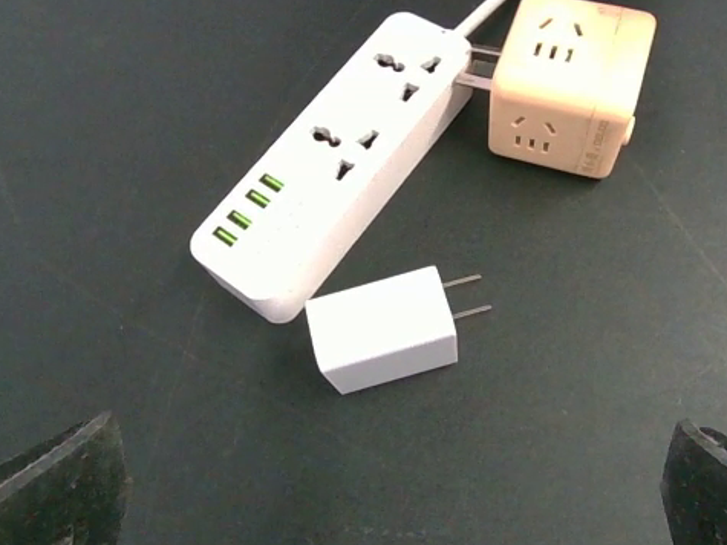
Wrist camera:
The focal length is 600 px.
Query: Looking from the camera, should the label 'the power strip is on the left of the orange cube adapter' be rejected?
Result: no
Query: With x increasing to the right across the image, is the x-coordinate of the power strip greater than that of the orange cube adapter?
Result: no
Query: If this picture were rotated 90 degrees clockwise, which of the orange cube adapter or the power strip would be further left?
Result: the power strip
